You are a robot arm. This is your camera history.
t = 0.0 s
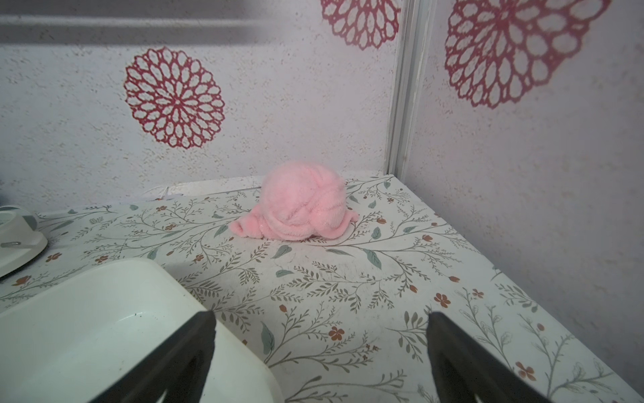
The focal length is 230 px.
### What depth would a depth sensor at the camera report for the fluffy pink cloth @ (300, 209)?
Approx. 0.300 m

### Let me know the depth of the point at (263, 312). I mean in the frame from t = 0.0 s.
Approx. 0.249 m

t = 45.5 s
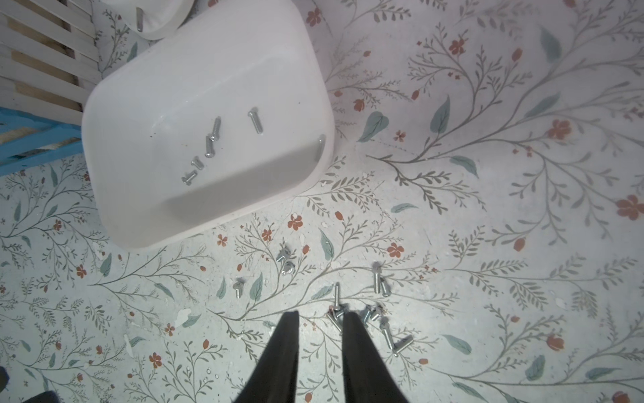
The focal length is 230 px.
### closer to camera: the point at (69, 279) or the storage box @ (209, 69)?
The storage box @ (209, 69)

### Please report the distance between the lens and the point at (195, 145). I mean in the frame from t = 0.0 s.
Approx. 0.474 m

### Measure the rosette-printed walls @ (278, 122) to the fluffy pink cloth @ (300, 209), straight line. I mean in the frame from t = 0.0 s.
Approx. 0.256 m

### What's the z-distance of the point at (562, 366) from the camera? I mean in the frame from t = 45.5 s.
Approx. 0.189 m

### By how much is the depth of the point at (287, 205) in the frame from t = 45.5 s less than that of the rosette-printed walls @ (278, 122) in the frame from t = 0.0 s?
0.239 m

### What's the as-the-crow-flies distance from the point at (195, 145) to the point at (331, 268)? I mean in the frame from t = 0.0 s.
Approx. 0.378 m

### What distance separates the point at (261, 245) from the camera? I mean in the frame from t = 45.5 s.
Approx. 0.255 m

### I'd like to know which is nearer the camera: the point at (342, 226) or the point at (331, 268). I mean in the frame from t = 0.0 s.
The point at (331, 268)

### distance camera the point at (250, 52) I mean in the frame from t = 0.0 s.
Approx. 0.425 m

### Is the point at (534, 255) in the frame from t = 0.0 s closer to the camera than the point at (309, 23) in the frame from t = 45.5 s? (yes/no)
No

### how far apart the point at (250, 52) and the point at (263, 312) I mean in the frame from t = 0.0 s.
Approx. 0.417 m

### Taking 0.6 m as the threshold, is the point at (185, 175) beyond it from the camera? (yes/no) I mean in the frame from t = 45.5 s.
No

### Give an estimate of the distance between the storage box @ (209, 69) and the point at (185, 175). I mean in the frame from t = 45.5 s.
Approx. 0.117 m

